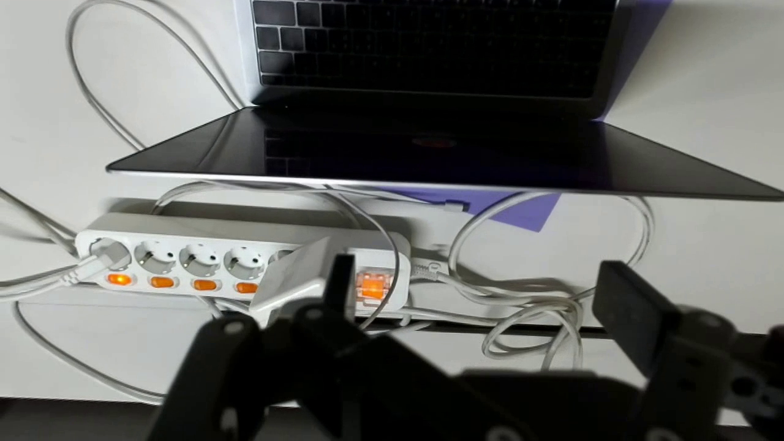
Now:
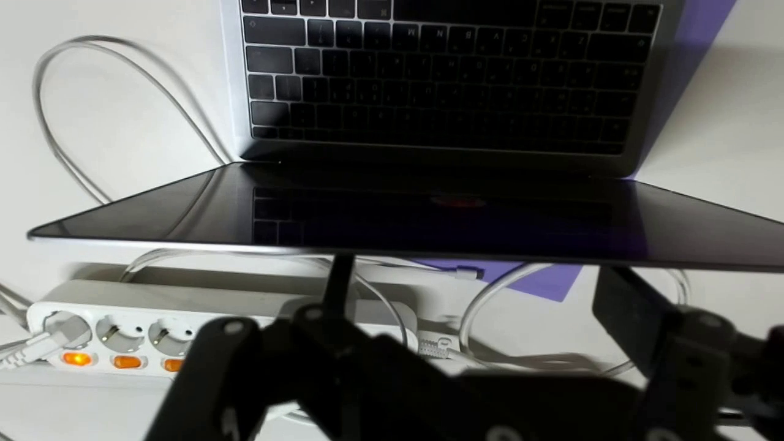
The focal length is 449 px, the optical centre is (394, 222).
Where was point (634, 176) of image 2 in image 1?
[603, 118]
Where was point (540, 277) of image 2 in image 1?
[520, 210]
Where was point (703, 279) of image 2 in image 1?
[665, 210]
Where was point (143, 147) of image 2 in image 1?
[166, 94]
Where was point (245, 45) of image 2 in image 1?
[252, 0]
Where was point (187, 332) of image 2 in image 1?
[211, 257]
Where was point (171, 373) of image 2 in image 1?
[200, 294]
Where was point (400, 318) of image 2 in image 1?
[395, 245]
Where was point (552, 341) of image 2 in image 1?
[530, 267]
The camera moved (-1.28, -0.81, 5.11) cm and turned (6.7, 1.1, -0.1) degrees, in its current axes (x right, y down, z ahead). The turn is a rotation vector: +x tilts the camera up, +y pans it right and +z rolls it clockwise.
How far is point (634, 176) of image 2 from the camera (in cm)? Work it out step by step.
In image 1: (603, 118)
Lens distortion: small
Corrected for the turn = (603, 118) rotated by (-6.7, -1.1, 0.1) degrees = (589, 173)
Parallax in x = 589 - 634 = -45 px
Pixels from centre = 589 - 394 = 195 px
Depth = (focal length * move right - pixels from centre * move ahead) / parallax = (449 * (-1.28) - 195 * 5.11) / (-45) = (-574.72 - 996.45) / (-45) = -1571.17 / (-45) = 34.9 cm
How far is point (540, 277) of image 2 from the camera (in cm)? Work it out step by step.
In image 1: (520, 210)
Lens distortion: small
Corrected for the turn = (520, 210) rotated by (-6.7, -1.1, 0.1) degrees = (511, 263)
Parallax in x = 511 - 540 = -29 px
Pixels from centre = 511 - 394 = 117 px
Depth = (focal length * move right - pixels from centre * move ahead) / parallax = (449 * (-1.28) - 117 * 5.11) / (-29) = (-574.72 - 597.87) / (-29) = -1172.59 / (-29) = 40.4 cm
